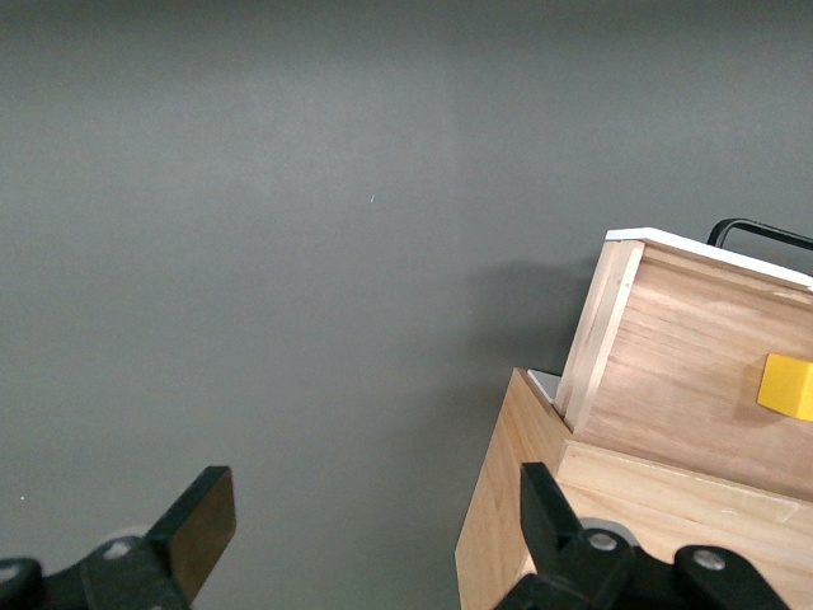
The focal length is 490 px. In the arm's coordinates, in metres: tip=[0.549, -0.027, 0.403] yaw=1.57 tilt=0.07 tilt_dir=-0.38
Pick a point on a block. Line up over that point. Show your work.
Block: at (788, 385)
Spot straight below the gripper: (410, 310)
Offset right in the picture ≈ 0.339 m
Offset up in the picture ≈ -0.053 m
Picture right, in the arm's axes = (cos(yaw), sin(yaw)) = (cos(1.57), sin(1.57)) = (0.001, 1.000)
Picture up, in the arm's axes = (-sin(yaw), cos(yaw)) = (-1.000, 0.001)
Move = offset right × picture right + offset up × picture up = 0.339 × (0.001, 1.000) + (-0.053) × (-1.000, 0.001) = (0.053, 0.339) m
Target = tip + move = (0.549, -0.027) + (0.053, 0.339) = (0.602, 0.312) m
Length of the move = √(0.053² + 0.339²) = 0.343 m
Lined up before the move (within 0.02 m)? 0.343 ≥ 0.02, so no
